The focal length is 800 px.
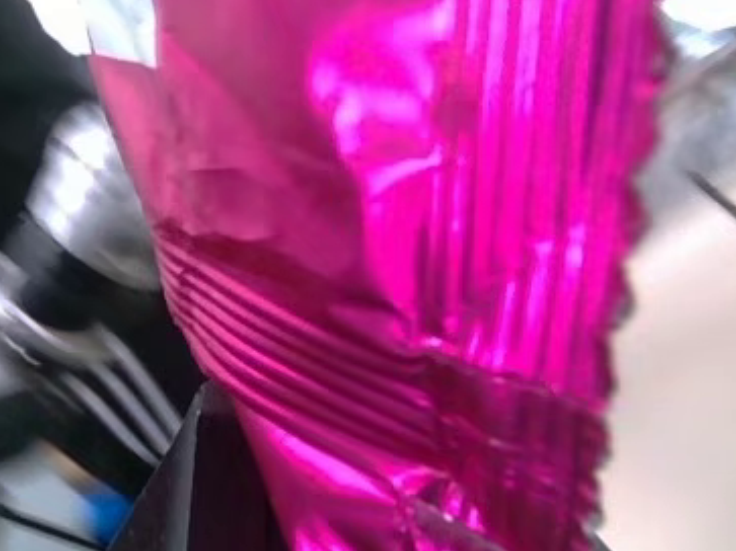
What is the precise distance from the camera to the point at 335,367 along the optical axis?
0.204ft

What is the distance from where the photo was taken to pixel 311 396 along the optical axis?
63 millimetres

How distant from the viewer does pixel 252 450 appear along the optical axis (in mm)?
66

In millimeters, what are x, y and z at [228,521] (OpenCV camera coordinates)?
(-11, 19, 61)

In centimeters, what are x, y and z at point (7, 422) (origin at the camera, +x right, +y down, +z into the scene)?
(-17.8, 7.2, 37.3)

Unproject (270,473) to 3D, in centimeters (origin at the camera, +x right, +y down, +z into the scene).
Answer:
(-0.8, 1.6, 6.4)

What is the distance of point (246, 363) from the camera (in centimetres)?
6.6

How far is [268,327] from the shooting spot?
6.5 cm

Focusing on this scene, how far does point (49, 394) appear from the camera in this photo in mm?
377

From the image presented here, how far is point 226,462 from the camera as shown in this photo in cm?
6.5

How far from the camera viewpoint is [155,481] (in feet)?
0.221

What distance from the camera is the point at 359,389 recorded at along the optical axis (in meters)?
0.062
